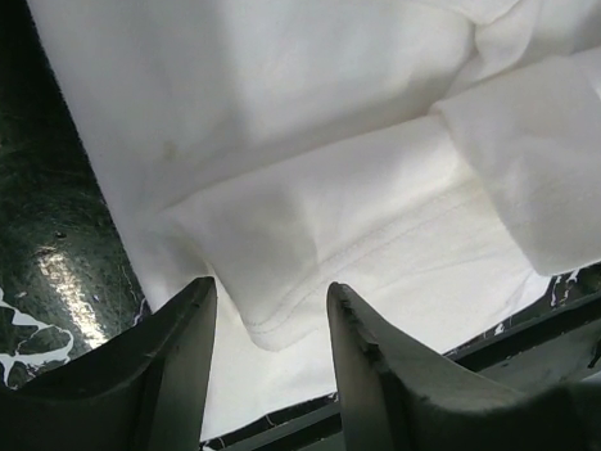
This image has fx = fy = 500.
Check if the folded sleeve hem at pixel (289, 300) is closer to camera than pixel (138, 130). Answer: no
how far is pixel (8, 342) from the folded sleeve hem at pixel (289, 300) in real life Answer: 94 mm
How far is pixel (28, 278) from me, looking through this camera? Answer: 146 mm
